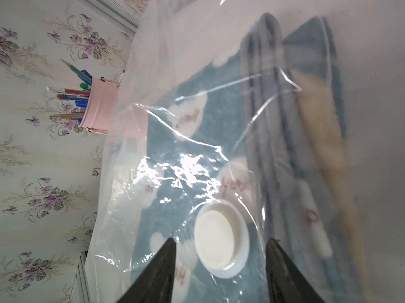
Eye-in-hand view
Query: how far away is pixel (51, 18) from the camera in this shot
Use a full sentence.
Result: The distance between the lens and pixel (51, 18) is 0.476 m.
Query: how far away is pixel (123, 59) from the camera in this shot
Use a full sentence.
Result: The distance between the lens and pixel (123, 59) is 0.593 m.
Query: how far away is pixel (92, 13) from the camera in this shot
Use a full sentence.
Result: The distance between the lens and pixel (92, 13) is 0.520 m.
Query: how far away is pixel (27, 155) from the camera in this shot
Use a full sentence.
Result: The distance between the lens and pixel (27, 155) is 0.502 m.
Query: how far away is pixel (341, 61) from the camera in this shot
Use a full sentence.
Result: The distance between the lens and pixel (341, 61) is 0.117 m.
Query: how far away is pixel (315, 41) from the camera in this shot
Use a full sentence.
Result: The distance between the lens and pixel (315, 41) is 0.125 m.
